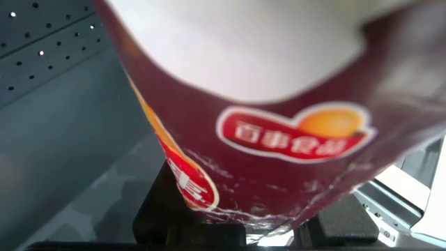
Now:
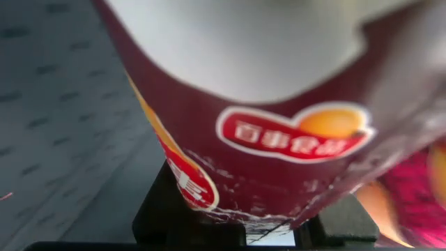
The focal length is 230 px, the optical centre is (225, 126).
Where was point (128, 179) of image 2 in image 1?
[99, 56]
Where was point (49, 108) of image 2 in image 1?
out of view
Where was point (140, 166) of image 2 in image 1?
[109, 50]
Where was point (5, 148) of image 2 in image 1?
out of view
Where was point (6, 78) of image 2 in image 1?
out of view
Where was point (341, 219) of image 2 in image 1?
on the gripper
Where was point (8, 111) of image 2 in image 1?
out of view
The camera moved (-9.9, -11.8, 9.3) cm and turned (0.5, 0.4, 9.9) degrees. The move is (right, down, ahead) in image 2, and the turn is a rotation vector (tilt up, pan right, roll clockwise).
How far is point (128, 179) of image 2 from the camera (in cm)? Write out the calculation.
In image 1: (99, 56)
Lens distortion: small
With the camera's turn undone = (99, 56) rotated by (-0.5, -0.4, -9.9) degrees = (87, 81)
Parallax in y = 81 - 179 = -98 px
Pixels from centre = 81 - 126 = -45 px
Depth = (focal length * move down - pixels from centre * move ahead) / parallax = (230 * (-11.8) - (-45) * 9.3) / (-98) = (-2714 - (-418.5)) / (-98) = -2295.5 / (-98) = 23.4 cm
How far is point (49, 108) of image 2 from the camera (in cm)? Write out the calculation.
In image 1: out of view, so can't triangulate
Depth by eye ≈ 13.6 cm
